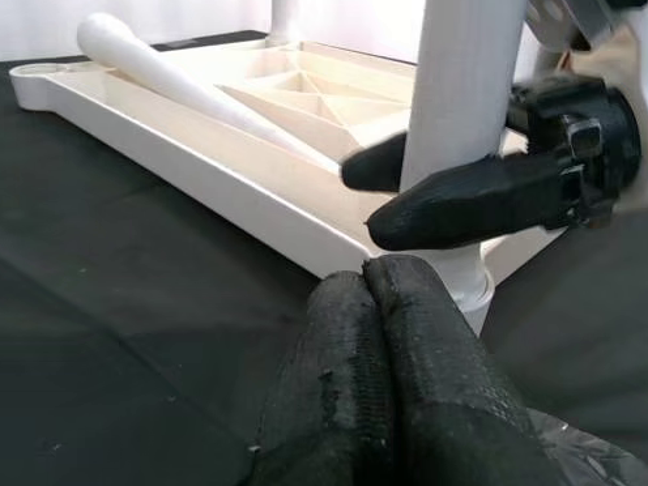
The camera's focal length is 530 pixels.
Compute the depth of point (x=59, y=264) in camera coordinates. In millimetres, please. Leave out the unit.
314
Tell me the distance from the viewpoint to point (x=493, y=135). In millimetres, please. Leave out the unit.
200
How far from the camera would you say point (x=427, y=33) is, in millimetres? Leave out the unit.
191
